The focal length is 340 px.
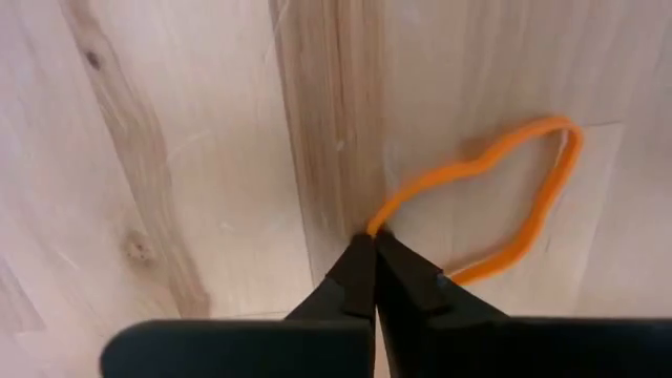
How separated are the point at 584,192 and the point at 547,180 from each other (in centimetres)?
1.4

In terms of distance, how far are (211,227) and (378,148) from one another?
5.4 cm

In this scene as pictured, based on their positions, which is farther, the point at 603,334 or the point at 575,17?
the point at 575,17

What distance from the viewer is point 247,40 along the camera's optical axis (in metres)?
0.08

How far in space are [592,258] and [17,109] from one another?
0.562 feet

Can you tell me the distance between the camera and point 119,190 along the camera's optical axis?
0.09 m

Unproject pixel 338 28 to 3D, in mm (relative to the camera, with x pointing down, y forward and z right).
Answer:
(-38, 79, 0)

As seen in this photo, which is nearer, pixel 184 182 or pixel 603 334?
pixel 603 334

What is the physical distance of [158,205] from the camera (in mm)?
96

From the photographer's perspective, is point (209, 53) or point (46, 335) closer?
point (209, 53)

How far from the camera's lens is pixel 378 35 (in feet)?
0.26

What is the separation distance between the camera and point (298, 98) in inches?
3.36

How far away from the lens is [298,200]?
9.8cm

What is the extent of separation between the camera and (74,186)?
9.3 centimetres

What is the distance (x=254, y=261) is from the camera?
0.11 m

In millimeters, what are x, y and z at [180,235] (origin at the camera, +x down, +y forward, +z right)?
(13, 101, -47)

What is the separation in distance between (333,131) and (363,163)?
0.01m

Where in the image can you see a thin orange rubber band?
[494, 200]
